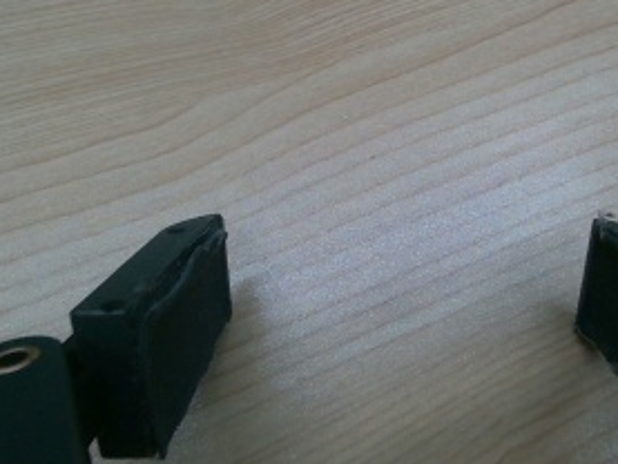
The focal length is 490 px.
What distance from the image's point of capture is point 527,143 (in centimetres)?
12.9

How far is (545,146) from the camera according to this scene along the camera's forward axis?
129mm

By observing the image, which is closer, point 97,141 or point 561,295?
point 561,295

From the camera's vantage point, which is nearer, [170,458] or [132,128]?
[170,458]

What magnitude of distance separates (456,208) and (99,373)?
0.294 ft

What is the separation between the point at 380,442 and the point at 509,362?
34 mm

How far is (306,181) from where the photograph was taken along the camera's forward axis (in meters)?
0.13

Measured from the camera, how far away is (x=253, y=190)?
12.8 centimetres

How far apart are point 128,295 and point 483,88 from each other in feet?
0.38

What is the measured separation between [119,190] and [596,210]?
124 mm

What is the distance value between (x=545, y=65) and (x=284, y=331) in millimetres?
111

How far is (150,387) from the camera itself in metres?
0.07

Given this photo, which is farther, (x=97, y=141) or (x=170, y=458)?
(x=97, y=141)

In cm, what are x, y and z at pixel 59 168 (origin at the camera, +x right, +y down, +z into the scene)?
(-6.5, -1.7, 13.4)

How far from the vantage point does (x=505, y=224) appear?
0.12 metres

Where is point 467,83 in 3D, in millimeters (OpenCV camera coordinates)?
(47, -44, 139)

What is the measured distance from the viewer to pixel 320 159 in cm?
13.1

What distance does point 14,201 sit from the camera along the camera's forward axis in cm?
13.0

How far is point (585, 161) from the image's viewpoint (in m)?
0.13

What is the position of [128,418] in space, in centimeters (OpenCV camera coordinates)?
(-2.4, 2.5, 6.9)
